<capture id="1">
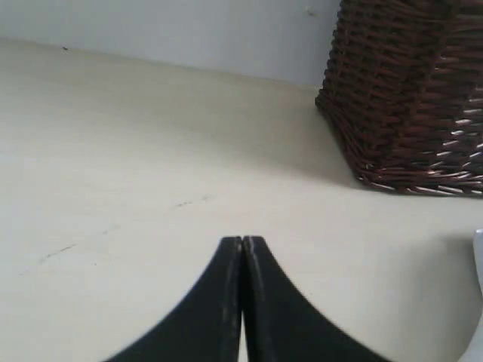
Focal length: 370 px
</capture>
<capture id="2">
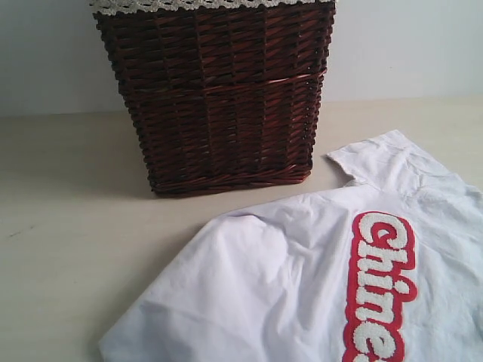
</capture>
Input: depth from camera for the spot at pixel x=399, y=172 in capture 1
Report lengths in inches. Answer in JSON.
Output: {"result_in": 17.1}
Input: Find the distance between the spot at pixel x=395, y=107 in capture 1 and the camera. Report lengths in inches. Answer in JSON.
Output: {"result_in": 15.7}
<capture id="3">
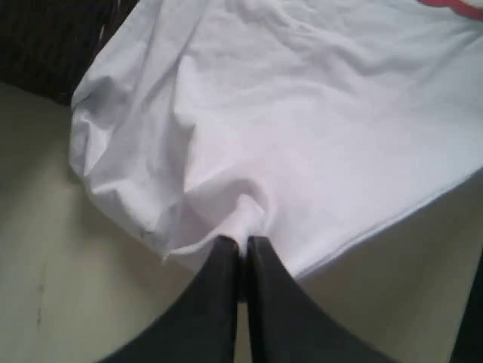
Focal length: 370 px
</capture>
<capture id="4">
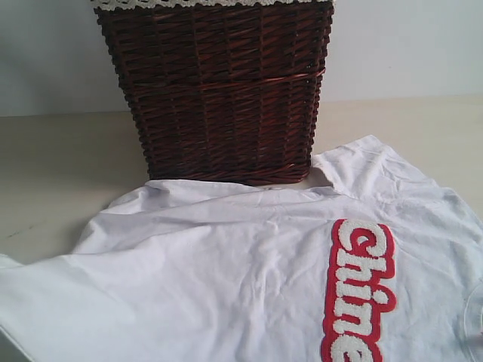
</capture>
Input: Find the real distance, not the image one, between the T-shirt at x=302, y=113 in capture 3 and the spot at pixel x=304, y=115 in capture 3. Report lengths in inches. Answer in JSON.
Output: {"result_in": 0.1}
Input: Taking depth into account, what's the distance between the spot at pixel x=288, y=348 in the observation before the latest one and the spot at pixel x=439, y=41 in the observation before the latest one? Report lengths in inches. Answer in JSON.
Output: {"result_in": 14.8}
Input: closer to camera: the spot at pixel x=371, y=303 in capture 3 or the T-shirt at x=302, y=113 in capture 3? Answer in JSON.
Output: {"result": "spot at pixel x=371, y=303 in capture 3"}
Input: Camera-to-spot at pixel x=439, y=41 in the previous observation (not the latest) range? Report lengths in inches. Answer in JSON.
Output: {"result_in": 14.0}
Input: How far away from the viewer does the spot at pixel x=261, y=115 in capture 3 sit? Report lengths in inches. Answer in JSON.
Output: {"result_in": 14.0}
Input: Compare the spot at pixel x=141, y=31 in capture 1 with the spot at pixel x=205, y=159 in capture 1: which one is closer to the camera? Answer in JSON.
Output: {"result": "spot at pixel x=205, y=159 in capture 1"}
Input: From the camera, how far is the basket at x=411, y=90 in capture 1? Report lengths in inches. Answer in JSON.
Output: {"result_in": 15.0}
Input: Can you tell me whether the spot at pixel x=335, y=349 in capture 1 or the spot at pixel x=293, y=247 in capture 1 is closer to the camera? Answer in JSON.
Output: {"result": "spot at pixel x=335, y=349 in capture 1"}
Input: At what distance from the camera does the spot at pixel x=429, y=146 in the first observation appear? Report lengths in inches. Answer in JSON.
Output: {"result_in": 16.2}
